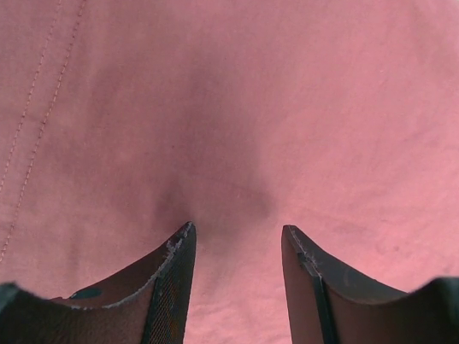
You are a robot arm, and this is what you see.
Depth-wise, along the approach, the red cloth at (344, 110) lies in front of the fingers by 50 millimeters.
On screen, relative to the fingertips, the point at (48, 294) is lower.
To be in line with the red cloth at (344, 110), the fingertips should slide 50 millimeters to the right.
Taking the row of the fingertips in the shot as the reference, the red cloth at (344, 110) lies above it.
